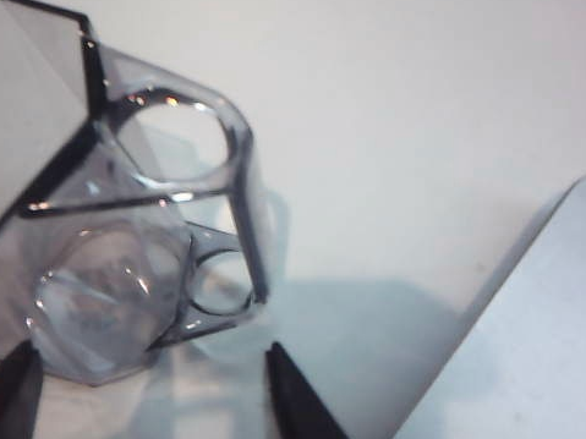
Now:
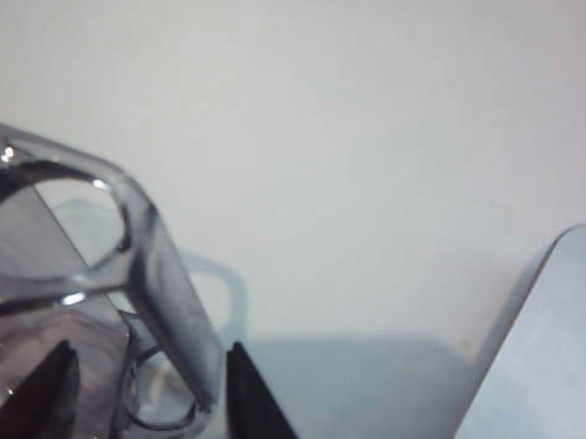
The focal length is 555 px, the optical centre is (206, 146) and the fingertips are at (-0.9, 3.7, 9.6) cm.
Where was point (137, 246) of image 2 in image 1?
[239, 159]
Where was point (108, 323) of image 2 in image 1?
[170, 231]
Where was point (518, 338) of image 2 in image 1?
[529, 263]
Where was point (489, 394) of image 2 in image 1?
[499, 305]
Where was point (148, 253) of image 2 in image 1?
[246, 166]
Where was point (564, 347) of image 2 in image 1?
[569, 273]
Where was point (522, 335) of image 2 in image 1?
[534, 261]
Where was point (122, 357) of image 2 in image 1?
[185, 258]
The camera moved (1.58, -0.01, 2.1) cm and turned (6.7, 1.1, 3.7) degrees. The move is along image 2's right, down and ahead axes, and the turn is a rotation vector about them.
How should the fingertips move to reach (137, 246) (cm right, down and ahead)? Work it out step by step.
In image 1: (239, 159)
Lens distortion: small
With the camera's turn undone = (239, 159) rotated by (-6.7, -1.1, -3.7) degrees = (231, 222)
Disparity in x = 231 − 137 = 94 px
Pixels from centre = 231 − 206 = 25 px
Depth = (focal length × move right − pixels from centre × move ahead) ÷ disparity = (555 × 1.58 − 25 × 2.1) ÷ 94 = (876.9 − 52.5) ÷ 94 = 824.4 ÷ 94 = 8.8 cm
Right of the camera = (x − centre x) × depth ÷ focal length = (137 − 206) × 8.8 ÷ 555 = -1.1 cm
Down from the camera = (y − centre y) × depth ÷ focal length = (246 − 146) × 8.8 ÷ 555 = 1.6 cm
From the fingertips = (right, down, depth) − fingertips = (-1.1, 1.6, 8.8) − (-0.9, 3.7, 9.6) = (-0.2, -2.1, -0.8) cm
Would closing now pinch that exact spot? no
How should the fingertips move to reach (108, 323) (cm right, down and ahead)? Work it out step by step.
In image 1: (170, 231)
Lens distortion: small
With the camera's turn undone = (170, 231) rotated by (-6.7, -1.1, -3.7) degrees = (166, 302)
Disparity in x = 166 − 108 = 58 px
Pixels from centre = 166 − 206 = -40 px
Depth = (focal length × move right − pixels from centre × move ahead) ÷ disparity = (555 × 1.58 − (-40) × 2.1) ÷ 58 = (876.9 − (-84)) ÷ 58 = 960.9 ÷ 58 = 16.6 cm
Right of the camera = (x − centre x) × depth ÷ focal length = (108 − 206) × 16.6 ÷ 555 = -2.9 cm
Down from the camera = (y − centre y) × depth ÷ focal length = (323 − 146) × 16.6 ÷ 555 = 5.3 cm
From the fingertips = (right, down, depth) − fingertips = (-2.9, 5.3, 16.6) − (-0.9, 3.7, 9.6) = (-2.0, 1.6, 7.0) cm
Would closing now pinch that exact spot? no
